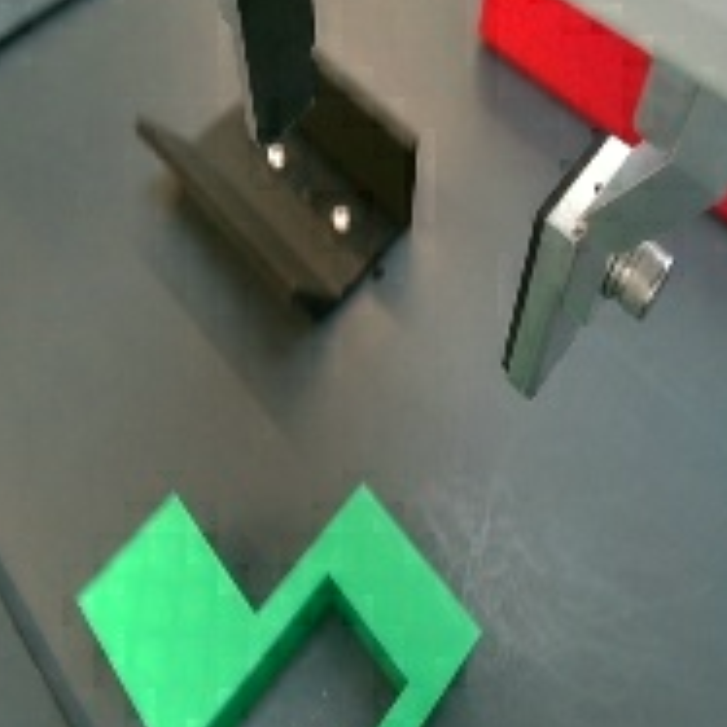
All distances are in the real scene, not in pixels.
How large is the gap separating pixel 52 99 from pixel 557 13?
308 mm

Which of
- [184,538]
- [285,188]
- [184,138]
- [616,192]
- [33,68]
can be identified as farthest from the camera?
[33,68]

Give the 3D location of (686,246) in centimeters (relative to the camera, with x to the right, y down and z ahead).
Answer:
(17.5, -4.8, 32.7)

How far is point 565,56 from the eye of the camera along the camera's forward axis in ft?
1.153

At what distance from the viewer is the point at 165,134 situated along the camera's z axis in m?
0.321

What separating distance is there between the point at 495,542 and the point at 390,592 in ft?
0.199

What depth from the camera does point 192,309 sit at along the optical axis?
0.311 meters

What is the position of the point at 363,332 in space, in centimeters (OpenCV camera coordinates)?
(0.0, -1.2, 30.6)

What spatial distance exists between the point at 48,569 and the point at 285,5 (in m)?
0.203

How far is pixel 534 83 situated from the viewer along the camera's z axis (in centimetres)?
37.8

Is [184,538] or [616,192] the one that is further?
[184,538]

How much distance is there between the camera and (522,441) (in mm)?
282

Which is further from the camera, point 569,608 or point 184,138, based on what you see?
point 184,138

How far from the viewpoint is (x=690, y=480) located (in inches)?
10.81

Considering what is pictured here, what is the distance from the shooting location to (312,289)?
287 millimetres

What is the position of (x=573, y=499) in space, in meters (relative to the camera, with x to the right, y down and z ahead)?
(0.094, 0.045, 0.271)

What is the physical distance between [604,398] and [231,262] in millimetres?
196

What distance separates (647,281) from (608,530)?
0.175m

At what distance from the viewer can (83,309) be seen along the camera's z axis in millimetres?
311

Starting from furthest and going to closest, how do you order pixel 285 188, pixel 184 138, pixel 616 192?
pixel 184 138, pixel 285 188, pixel 616 192

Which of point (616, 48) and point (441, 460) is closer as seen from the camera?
point (441, 460)

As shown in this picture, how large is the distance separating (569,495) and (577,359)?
0.181ft

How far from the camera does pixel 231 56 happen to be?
38.9 centimetres
